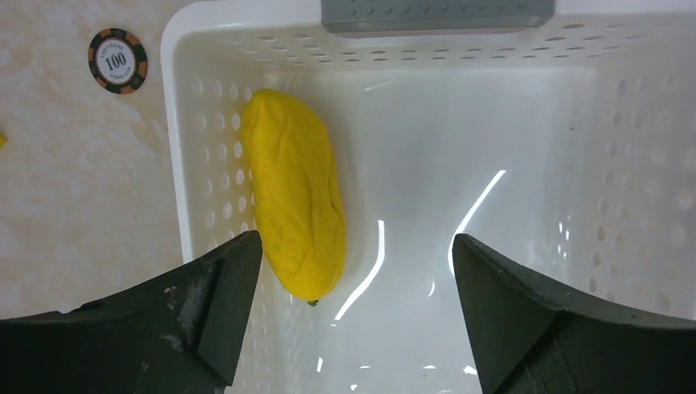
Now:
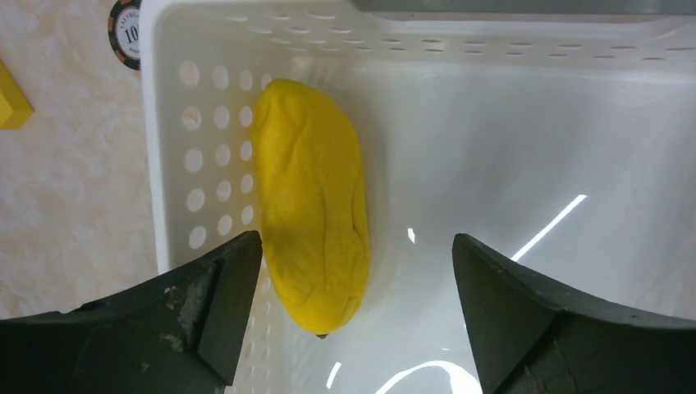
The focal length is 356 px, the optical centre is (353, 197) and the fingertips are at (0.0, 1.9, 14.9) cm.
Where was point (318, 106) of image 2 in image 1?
[295, 108]
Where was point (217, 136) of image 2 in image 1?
[218, 137]
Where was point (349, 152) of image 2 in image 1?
[322, 143]
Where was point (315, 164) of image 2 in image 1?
[299, 153]
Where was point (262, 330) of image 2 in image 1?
[259, 311]
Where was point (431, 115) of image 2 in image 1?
[381, 111]
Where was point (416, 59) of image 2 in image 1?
[366, 67]
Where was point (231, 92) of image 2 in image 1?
[224, 101]
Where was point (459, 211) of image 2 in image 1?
[412, 189]
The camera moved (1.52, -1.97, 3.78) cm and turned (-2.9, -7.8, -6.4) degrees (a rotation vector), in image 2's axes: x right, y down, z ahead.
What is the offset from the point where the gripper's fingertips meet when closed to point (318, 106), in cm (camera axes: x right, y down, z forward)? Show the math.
Match in image 1: (295, 108)
Lens distortion: small
Without the rotation = (295, 108) rotated by (2.9, 7.8, 6.4) degrees = (355, 86)
Parallax in x = 355 - 318 = 37 px
Pixels from centre = 355 - 353 = 2 px
Depth = (focal length * move right - pixels from centre * move ahead) / parallax = (356 * 1.52 - 2 * 3.78) / 37 = (541.12 - 7.56) / 37 = 533.56 / 37 = 14.4 cm
Right of the camera = (x - centre x) * depth / focal length = (318 - 353) * 14.4 / 356 = -1.4 cm
Down from the camera = (y - centre y) * depth / focal length = (106 - 197) * 14.4 / 356 = -3.7 cm
From the fingertips = (right, down, depth) - fingertips = (-1.4, -3.7, 14.4) - (0.0, 1.9, 14.9) = (-1.4, -5.6, -0.5) cm
Between the fingers? no
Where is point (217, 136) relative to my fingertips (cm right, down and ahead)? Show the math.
Match in image 1: (218, 137)
Lens distortion: small
Without the rotation = (218, 137) rotated by (2.9, 7.8, 6.4) degrees = (278, 109)
Parallax in x = 278 - 217 = 61 px
Pixels from centre = 278 - 353 = -75 px
Depth = (focal length * move right - pixels from centre * move ahead) / parallax = (356 * 1.52 - (-75) * 3.78) / 61 = (541.12 - (-283.5)) / 61 = 824.62 / 61 = 13.5 cm
Right of the camera = (x - centre x) * depth / focal length = (217 - 353) * 13.5 / 356 = -5.2 cm
Down from the camera = (y - centre y) * depth / focal length = (136 - 197) * 13.5 / 356 = -2.3 cm
From the fingertips = (right, down, depth) - fingertips = (-5.2, -2.3, 13.5) - (0.0, 1.9, 14.9) = (-5.2, -4.2, -1.4) cm
Between the fingers? no
